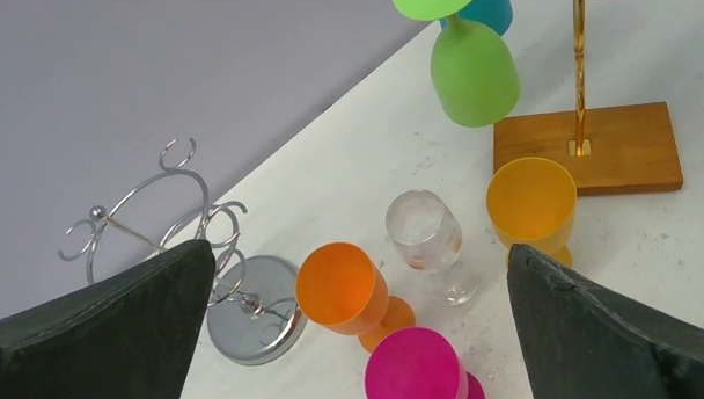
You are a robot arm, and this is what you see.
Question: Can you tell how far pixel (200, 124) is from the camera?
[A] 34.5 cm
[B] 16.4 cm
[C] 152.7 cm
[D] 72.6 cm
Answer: D

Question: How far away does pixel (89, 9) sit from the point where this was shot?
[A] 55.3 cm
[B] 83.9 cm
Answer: A

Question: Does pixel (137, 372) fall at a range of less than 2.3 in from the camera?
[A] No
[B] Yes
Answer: A

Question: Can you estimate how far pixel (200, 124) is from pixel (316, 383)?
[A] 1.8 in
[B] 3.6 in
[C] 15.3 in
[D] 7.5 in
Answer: C

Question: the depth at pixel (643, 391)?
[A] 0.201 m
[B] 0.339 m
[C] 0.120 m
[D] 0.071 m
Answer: D

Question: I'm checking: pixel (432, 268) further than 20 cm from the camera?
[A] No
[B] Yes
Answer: B

